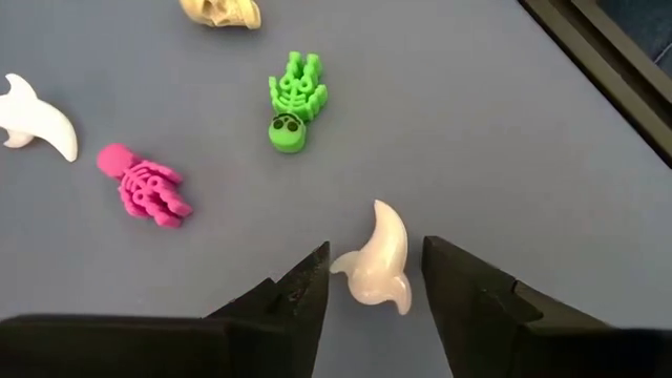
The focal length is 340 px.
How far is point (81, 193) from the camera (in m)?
0.123
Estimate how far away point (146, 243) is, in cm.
11.7
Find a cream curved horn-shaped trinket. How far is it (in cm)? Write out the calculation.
Location: (377, 258)
Edges: (360, 301), (406, 234)
Size in the image = √((406 - 360)² + (301 - 234)²) = 81 px
True size ≈ 2.4 cm
Depth = focal length · true size / size in the image = 340 · 2.4 / 81 = 10.1 cm
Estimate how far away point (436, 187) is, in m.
0.113
